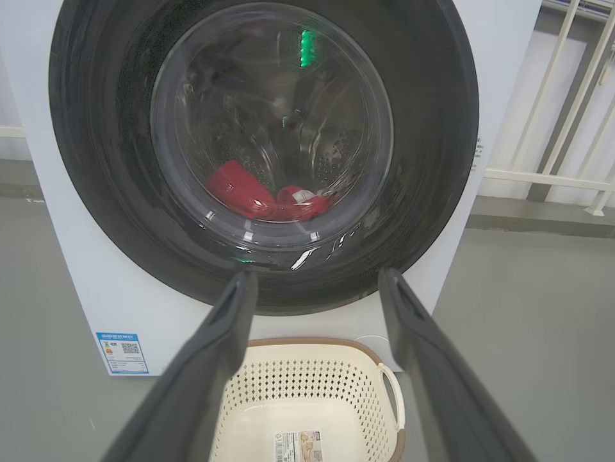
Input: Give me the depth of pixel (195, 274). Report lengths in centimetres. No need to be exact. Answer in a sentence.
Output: Pixel (195, 274) sits 45 cm from the camera.
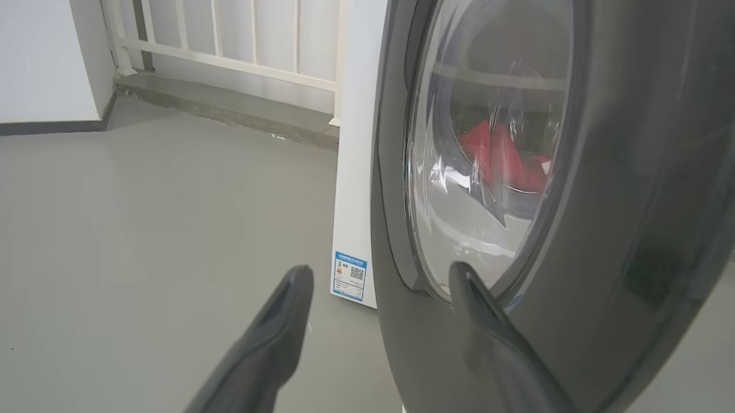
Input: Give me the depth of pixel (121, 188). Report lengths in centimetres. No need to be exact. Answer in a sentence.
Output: Pixel (121, 188) sits 92 cm from the camera.
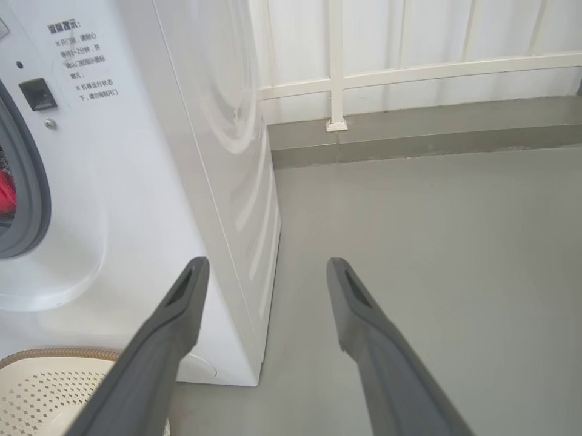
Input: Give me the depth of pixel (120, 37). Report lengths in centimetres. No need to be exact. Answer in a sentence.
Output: Pixel (120, 37) sits 17 cm from the camera.
